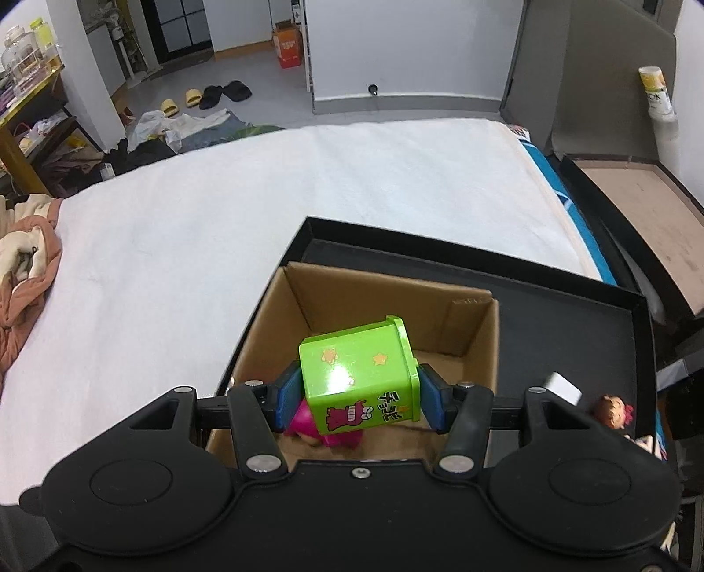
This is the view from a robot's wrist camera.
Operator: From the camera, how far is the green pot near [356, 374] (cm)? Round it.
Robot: 12 cm.
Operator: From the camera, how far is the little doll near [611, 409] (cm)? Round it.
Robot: 22 cm.
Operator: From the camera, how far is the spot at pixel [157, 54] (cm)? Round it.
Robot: 202 cm.
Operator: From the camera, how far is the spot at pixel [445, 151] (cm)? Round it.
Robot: 45 cm.
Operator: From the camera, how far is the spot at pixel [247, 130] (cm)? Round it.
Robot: 126 cm.
